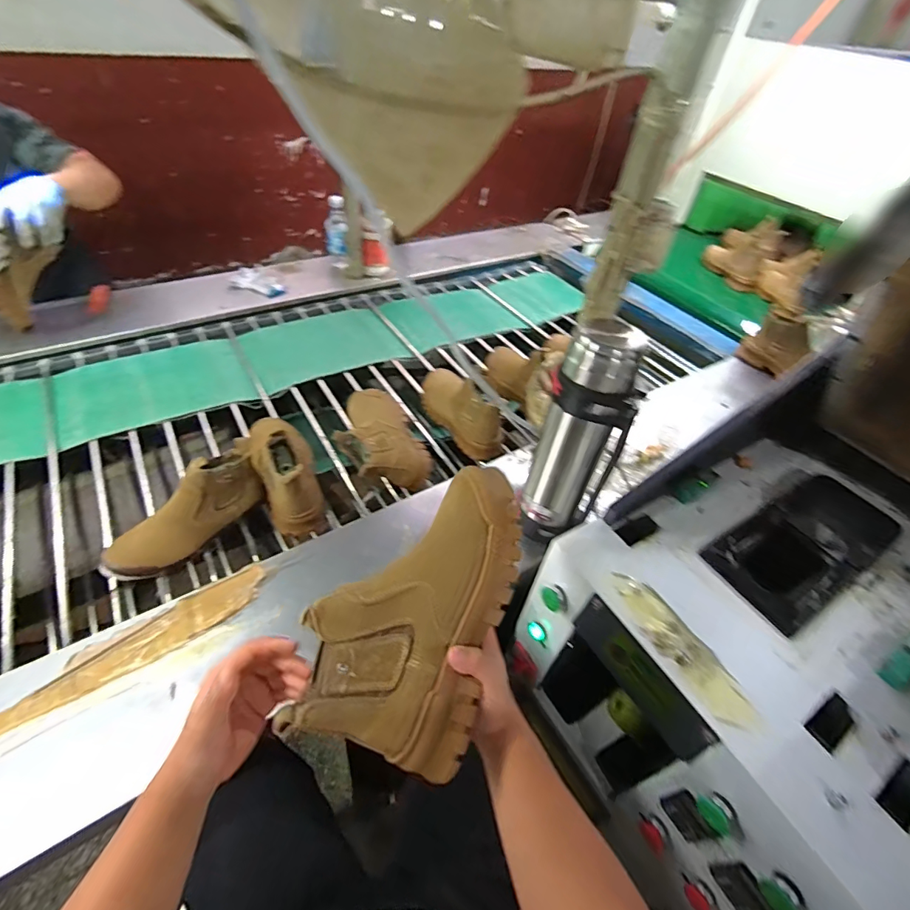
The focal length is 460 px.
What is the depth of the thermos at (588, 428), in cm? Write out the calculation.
Edges: (613, 318), (549, 539)
True size across the line of sight ≈ 36.1 cm
Size in pixels = √((613 - 549)² + (539 - 318)²) = 230 px
Distance from the camera = focal length · true size / size in pixels = 460 · 36.1 / 230 = 72.2 cm
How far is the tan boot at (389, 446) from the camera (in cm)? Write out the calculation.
Edges: (349, 396), (420, 489)
True size across the line of sight ≈ 25.2 cm
Size in pixels = √((420 - 349)² + (489 - 396)²) = 117 px
Distance from the camera = focal length · true size / size in pixels = 460 · 25.2 / 117 = 99.1 cm
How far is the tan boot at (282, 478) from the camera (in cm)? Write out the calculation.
Edges: (267, 417), (308, 535)
True size across the line of sight ≈ 24.0 cm
Size in pixels = √((308 - 267)² + (535 - 417)²) = 125 px
Distance from the camera = focal length · true size / size in pixels = 460 · 24.0 / 125 = 88.3 cm
